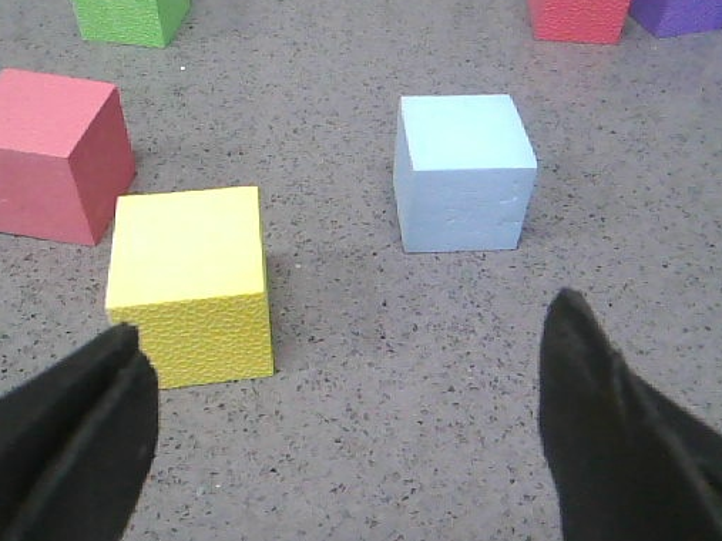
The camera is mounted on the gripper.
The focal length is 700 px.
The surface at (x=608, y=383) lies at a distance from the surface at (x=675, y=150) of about 38.5 cm.
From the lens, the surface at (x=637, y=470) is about 8.6 cm away.
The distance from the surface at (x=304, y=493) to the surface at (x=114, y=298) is 10.6 cm.
